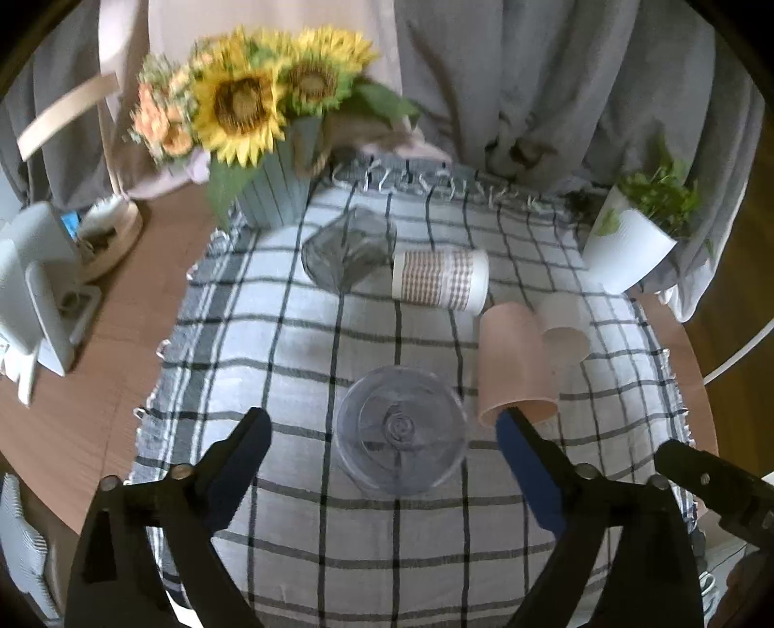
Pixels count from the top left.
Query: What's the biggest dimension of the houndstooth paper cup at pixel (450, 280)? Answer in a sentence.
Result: Along its longest axis, the houndstooth paper cup at pixel (450, 280) measures 9.4 cm.
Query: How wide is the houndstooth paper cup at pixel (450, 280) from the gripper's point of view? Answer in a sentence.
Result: Width-wise, the houndstooth paper cup at pixel (450, 280) comes in at 5.8 cm.
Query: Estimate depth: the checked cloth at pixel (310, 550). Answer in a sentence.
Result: From where the picture was taken, the checked cloth at pixel (310, 550) is about 18.1 cm away.
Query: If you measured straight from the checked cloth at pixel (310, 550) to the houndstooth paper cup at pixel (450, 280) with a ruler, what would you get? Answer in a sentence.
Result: The segment joining the checked cloth at pixel (310, 550) and the houndstooth paper cup at pixel (450, 280) has a length of 27.1 cm.
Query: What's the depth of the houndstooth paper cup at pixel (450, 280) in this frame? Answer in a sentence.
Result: The camera depth at the houndstooth paper cup at pixel (450, 280) is 28.0 cm.
